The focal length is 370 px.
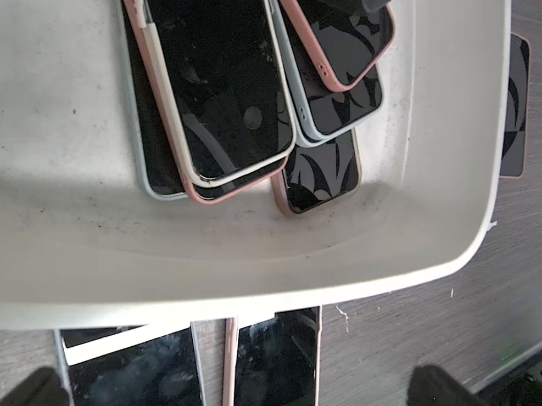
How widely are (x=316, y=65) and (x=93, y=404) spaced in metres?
0.219

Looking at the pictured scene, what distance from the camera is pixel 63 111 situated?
0.176 m

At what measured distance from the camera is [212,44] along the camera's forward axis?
18.8 cm

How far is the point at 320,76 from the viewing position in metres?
0.224

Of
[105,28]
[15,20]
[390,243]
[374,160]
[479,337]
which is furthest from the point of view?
[479,337]

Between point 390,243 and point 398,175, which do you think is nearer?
point 390,243

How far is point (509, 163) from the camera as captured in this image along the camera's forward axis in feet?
1.493

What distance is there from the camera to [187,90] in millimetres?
183

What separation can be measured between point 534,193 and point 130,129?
501 mm

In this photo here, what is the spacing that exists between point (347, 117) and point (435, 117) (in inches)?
3.82

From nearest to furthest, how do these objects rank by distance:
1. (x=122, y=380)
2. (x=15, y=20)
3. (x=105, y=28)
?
(x=15, y=20), (x=105, y=28), (x=122, y=380)

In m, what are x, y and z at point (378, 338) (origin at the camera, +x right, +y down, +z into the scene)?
(0.090, 0.109, 0.337)

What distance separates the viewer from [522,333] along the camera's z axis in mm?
497

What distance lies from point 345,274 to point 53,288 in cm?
14.4

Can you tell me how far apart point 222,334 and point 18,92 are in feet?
0.589

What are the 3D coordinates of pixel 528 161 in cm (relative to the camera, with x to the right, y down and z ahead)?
(30.6, -4.9, 48.4)

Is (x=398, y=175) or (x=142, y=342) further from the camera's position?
(x=398, y=175)

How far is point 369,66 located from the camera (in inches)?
9.32

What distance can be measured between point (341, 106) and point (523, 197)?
356mm

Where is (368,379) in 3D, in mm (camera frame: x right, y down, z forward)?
(80, 139, 332)

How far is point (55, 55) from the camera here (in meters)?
0.172

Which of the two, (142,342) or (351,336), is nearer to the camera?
(142,342)

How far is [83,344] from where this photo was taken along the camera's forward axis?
0.628 feet
